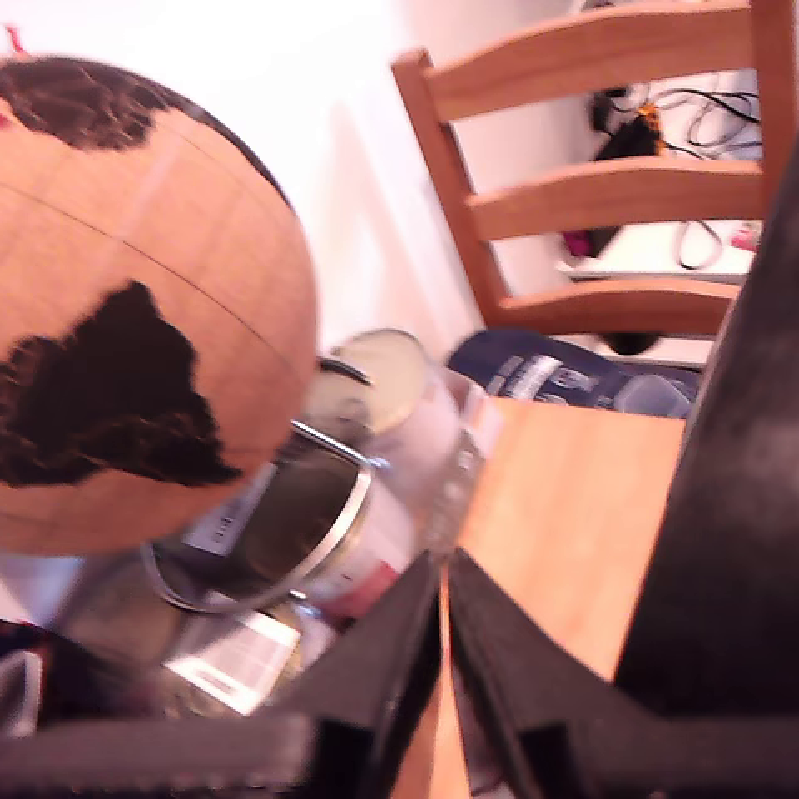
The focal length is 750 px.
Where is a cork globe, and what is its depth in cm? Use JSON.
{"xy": [74, 308], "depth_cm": 30.9}
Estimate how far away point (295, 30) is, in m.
0.75
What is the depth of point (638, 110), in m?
1.34
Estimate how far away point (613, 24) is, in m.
0.68
